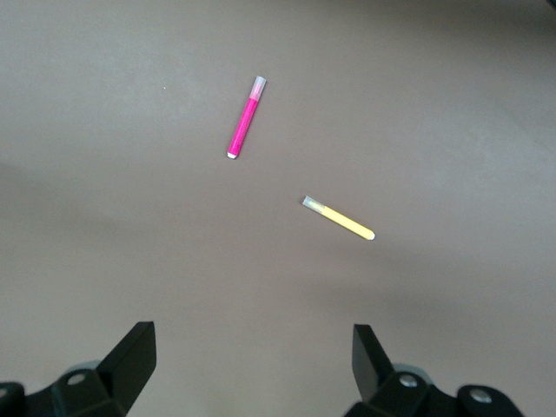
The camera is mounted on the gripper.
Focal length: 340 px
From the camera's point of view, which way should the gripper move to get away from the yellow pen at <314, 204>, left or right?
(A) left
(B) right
(A) left
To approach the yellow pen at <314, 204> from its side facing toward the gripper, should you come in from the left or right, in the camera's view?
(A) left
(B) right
(A) left
